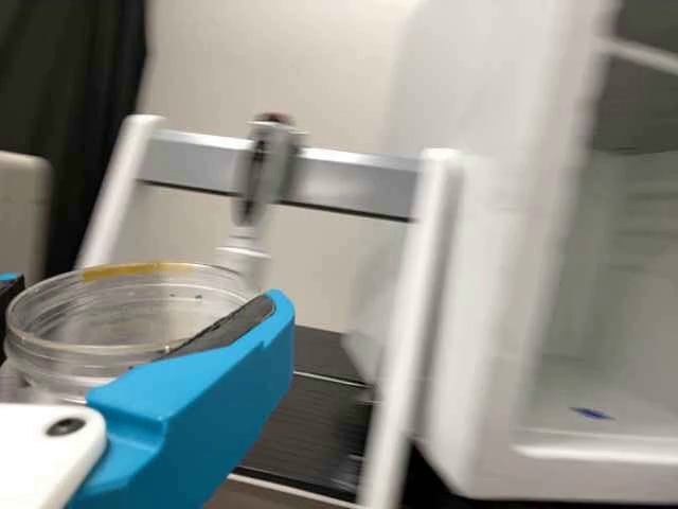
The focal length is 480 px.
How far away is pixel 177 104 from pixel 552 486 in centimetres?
107.9

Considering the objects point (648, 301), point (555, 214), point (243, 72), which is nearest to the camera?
point (555, 214)

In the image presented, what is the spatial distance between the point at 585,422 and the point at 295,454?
230 mm

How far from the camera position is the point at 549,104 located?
27.4 centimetres

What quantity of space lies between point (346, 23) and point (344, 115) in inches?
7.53

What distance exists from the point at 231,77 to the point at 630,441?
1.02 metres

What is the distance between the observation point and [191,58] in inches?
43.37

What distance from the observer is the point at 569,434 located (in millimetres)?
330

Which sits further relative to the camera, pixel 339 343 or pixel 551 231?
pixel 339 343

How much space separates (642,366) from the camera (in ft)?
1.67

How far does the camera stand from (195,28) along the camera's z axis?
1.09m

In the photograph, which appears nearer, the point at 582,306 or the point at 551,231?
the point at 551,231

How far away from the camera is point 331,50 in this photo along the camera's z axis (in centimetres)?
103.9

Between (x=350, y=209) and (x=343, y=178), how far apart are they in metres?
0.02

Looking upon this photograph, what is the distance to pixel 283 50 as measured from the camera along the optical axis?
3.470ft

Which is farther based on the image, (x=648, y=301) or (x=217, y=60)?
(x=217, y=60)

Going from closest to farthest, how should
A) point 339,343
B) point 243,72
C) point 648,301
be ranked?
point 648,301
point 339,343
point 243,72

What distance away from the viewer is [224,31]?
108.1 centimetres

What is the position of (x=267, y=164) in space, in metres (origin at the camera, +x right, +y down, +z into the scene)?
(-0.051, -0.063, 0.339)

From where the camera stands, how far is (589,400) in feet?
1.39

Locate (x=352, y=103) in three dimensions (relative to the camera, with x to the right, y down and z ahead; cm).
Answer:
(2.9, -32.6, 103.8)

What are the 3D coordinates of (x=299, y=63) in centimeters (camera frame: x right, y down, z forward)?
(-8.6, -41.8, 105.3)

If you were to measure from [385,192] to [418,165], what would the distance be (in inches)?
1.29
